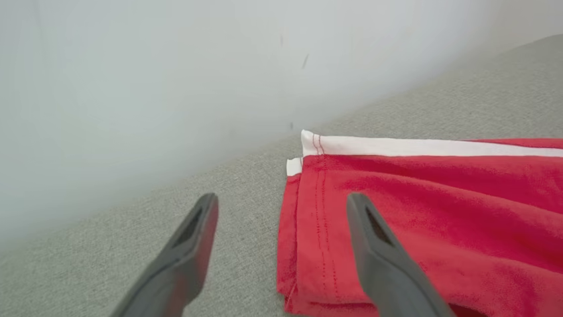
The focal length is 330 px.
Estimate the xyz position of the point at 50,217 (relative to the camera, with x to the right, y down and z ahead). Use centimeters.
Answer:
(-24.9, 6.3, 34.0)

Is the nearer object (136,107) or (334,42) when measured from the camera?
(136,107)

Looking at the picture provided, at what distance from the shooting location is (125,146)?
34.9 cm

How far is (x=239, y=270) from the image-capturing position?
17.6 centimetres

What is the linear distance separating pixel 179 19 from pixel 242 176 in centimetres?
17.6

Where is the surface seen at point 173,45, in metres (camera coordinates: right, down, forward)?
(-0.108, -0.113, 0.326)

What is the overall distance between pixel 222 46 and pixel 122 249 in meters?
0.24

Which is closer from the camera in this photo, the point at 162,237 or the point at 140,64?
the point at 162,237

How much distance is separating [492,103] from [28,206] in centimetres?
47.8

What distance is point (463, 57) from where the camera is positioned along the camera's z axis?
1.905ft

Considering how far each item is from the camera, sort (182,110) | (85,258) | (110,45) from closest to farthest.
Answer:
1. (85,258)
2. (110,45)
3. (182,110)

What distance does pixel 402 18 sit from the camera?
47.0 cm

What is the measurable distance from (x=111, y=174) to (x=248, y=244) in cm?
23.6

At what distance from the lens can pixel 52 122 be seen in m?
0.30

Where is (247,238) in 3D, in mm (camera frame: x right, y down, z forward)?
(-21, 49, 196)

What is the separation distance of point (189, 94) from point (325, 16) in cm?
19.1

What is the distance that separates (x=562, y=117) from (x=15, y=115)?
488 millimetres

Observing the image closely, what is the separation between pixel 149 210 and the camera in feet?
0.75

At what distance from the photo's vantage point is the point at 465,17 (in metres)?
0.54

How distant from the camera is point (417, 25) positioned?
1.613ft

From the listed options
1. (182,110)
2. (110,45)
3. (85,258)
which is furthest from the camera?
(182,110)

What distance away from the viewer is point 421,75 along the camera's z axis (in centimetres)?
55.2

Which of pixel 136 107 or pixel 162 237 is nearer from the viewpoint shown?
pixel 162 237
